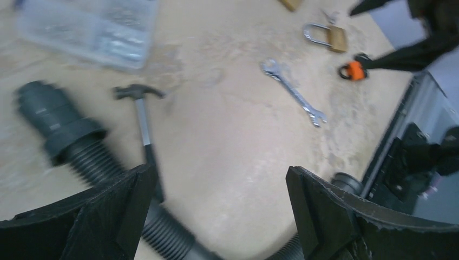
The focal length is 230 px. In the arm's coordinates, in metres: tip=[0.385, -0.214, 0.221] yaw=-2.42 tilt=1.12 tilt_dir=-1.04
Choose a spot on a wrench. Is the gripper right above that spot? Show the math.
Wrench: pixel (271, 69)
Spot straight below the gripper: (173, 180)
Error right in the picture ≈ 0.168 m
Error up in the picture ≈ 0.209 m
Picture right, in the arm's axes = (cos(yaw), sin(yaw)) = (cos(-2.42), sin(-2.42)) = (-0.751, -0.661)
Picture up, in the arm's axes = (-sin(yaw), cos(yaw)) = (0.661, -0.751)
Move = error right * picture right + error up * picture up = 0.168 * (-0.751, -0.661) + 0.209 * (0.661, -0.751) = (0.012, -0.268) m
New position = tip + move = (0.385, -0.214) + (0.012, -0.268) = (0.397, -0.482) m
Distance to move = sqrt(0.012^2 + (-0.268)^2) = 0.268 m
Lined up (within 0.02 m)? 0.268 >= 0.02, so no
